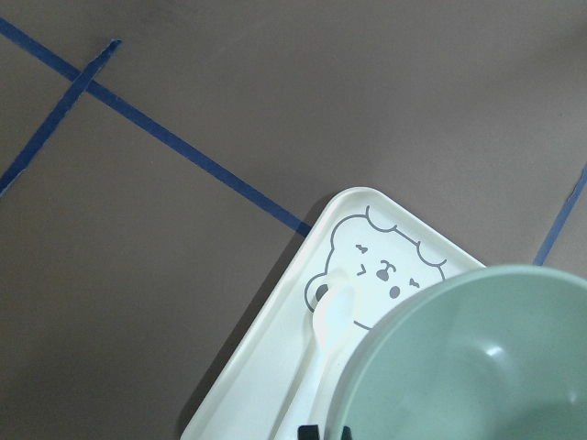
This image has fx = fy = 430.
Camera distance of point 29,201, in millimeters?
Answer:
304 millimeters.
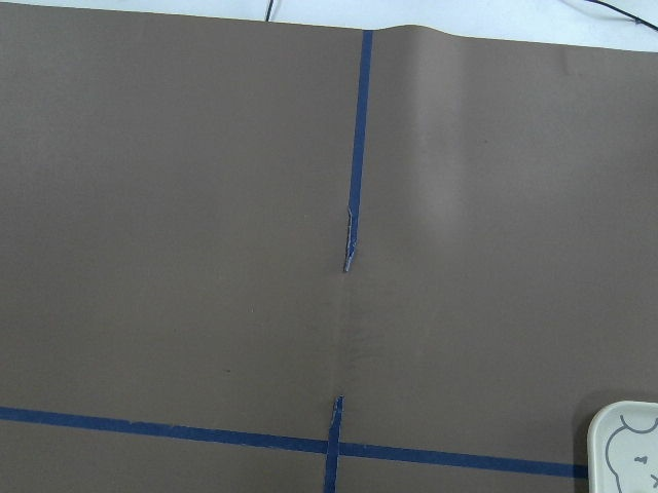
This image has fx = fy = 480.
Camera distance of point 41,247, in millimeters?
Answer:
434 millimeters.
